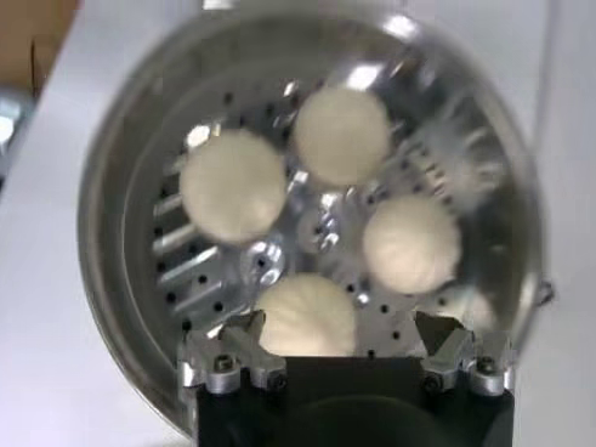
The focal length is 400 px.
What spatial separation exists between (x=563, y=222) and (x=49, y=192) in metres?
0.632

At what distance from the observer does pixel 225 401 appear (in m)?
0.140

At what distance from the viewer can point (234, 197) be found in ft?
0.898

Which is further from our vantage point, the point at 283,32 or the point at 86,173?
the point at 283,32

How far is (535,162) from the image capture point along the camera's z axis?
1.737 ft

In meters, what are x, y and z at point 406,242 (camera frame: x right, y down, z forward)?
(0.077, 0.013, 0.277)

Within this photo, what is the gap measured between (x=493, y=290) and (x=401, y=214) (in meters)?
0.085

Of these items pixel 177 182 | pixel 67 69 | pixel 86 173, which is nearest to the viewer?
pixel 86 173

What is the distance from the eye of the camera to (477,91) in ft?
0.901

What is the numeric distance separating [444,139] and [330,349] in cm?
18.8

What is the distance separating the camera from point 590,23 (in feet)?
1.930

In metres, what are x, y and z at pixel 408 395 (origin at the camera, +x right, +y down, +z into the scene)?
(0.040, 0.062, 0.141)

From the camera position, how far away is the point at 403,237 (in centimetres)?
27.9

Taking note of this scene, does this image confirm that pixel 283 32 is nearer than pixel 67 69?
Yes

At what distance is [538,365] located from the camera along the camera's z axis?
48.5 cm

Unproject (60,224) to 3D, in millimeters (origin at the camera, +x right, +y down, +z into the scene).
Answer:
(-242, 1, 419)

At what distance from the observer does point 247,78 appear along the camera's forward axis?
31.1cm

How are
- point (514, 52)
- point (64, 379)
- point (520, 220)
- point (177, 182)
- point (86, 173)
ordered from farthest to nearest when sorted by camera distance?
point (514, 52), point (64, 379), point (177, 182), point (520, 220), point (86, 173)

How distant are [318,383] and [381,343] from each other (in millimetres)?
170

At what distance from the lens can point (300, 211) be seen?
0.310 meters

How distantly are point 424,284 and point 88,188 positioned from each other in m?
0.225

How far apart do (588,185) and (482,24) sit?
0.276 meters

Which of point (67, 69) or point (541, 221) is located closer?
point (541, 221)
